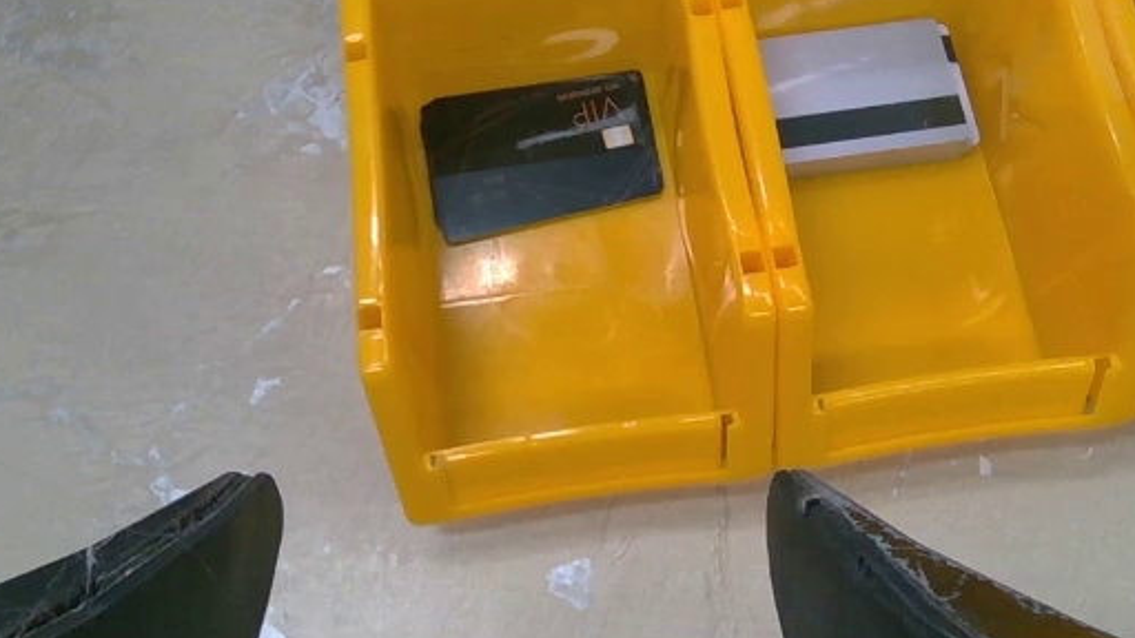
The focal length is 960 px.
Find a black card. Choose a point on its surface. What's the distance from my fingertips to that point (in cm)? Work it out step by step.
Where the fingertips would meet: at (518, 494), depth ≈ 14.8 cm
Black card: at (537, 151), depth ≈ 37.0 cm
Forward = object depth - fingertip depth = 37.0 - 14.8 = 22.2 cm
Right of the fingertips ≈ -0.4 cm
Down from the fingertips ≈ -9.5 cm
Total distance = sqrt(forward^2 + right^2 + down^2) = sqrt(22.2^2 + (-0.4)^2 + (-9.5)^2) = 24.2 cm
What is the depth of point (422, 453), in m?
0.29
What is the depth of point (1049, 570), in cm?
32.5
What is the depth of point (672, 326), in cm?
35.2
